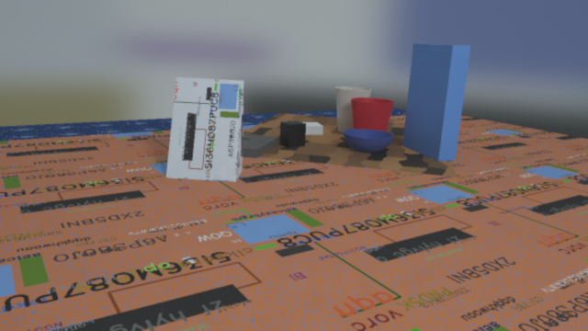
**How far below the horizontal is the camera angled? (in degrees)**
15 deg

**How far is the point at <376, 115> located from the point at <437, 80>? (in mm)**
158 millimetres

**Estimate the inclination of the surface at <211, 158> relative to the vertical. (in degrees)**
23 deg

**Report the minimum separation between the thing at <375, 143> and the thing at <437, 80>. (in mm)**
46 millimetres

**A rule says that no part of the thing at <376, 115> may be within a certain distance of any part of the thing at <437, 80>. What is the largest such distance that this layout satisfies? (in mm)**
36 millimetres

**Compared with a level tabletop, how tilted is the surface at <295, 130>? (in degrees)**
90 deg

